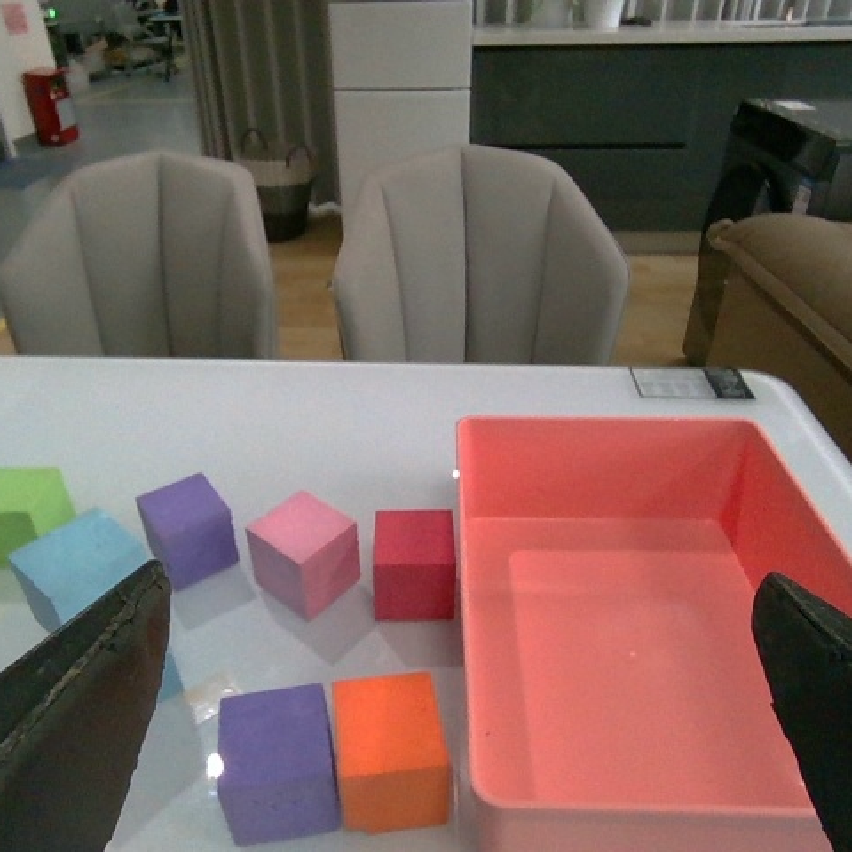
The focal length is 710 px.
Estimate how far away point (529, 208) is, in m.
1.084
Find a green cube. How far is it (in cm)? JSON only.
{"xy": [15, 504], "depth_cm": 56.9}
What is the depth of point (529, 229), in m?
1.093
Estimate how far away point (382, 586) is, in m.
0.524
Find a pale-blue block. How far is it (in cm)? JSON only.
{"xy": [66, 568], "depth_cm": 47.8}
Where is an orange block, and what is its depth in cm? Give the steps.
Position in the image: (393, 758)
Opposite edges: (337, 758), (447, 747)
Size in pixels = √((447 − 337)² + (758 − 747)²) = 111 px
True size ≈ 6.0 cm
Depth = focal length × true size ÷ size in pixels = 710 × 6.0 ÷ 111 = 38.4 cm
